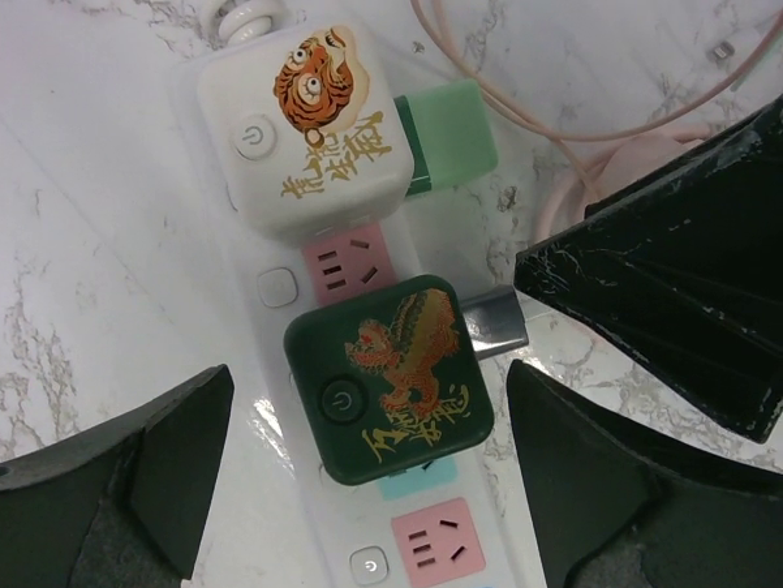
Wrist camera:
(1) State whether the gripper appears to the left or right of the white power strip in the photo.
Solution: left
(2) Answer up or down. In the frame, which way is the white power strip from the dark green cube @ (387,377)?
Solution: down
